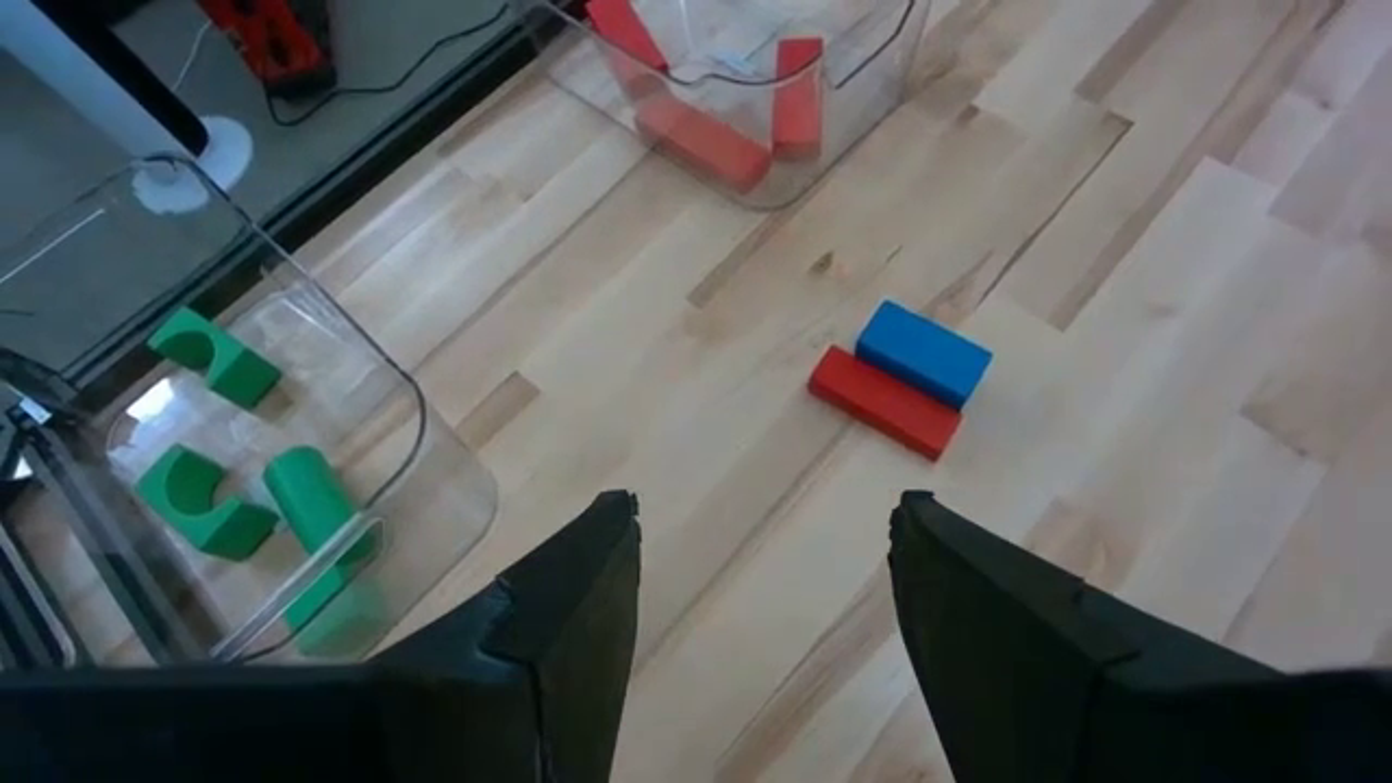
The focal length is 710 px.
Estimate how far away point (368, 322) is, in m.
0.429
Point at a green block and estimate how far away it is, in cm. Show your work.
Pixel: (190, 340)
Edges: (165, 323), (263, 392)
Span in pixels = sqrt((263 - 165)^2 + (392 - 323)^2) = 120 px
Real span: about 6.8 cm
Distance = focal length * real span / span in pixels = 710 * 6.8 / 120 = 40.2 cm
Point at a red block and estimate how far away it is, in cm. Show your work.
Pixel: (862, 390)
Edges: (818, 367), (948, 438)
Span in pixels = sqrt((948 - 818)^2 + (438 - 367)^2) = 148 px
Real span: about 7.3 cm
Distance = focal length * real span / span in pixels = 710 * 7.3 / 148 = 35.0 cm
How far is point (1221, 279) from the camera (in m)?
0.375
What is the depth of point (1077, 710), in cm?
6.1
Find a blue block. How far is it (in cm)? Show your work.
Pixel: (921, 351)
Edges: (866, 324), (977, 383)
Span in pixels = sqrt((977 - 866)^2 + (383 - 324)^2) = 126 px
Real span: about 6.1 cm
Distance = focal length * real span / span in pixels = 710 * 6.1 / 126 = 34.4 cm
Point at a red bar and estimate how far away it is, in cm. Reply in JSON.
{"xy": [688, 133], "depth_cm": 43.7}
